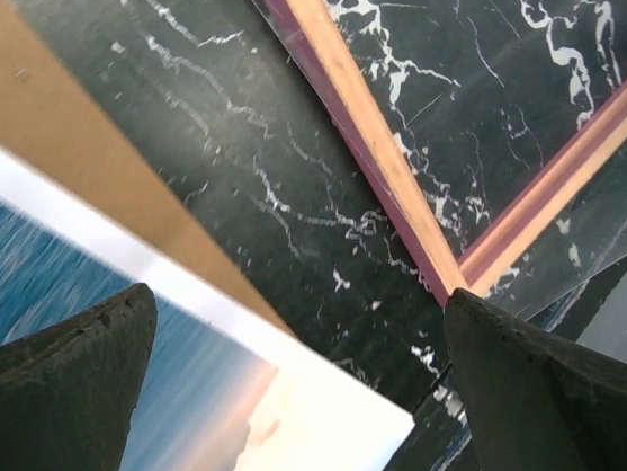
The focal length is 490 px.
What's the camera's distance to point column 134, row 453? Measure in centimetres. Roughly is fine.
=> 24
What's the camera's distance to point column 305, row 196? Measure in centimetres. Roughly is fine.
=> 25
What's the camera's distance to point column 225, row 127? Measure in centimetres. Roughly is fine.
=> 22
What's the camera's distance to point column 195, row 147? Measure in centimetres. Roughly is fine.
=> 22
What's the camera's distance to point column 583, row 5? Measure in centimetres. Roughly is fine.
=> 32
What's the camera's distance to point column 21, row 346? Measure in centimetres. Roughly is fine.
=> 9
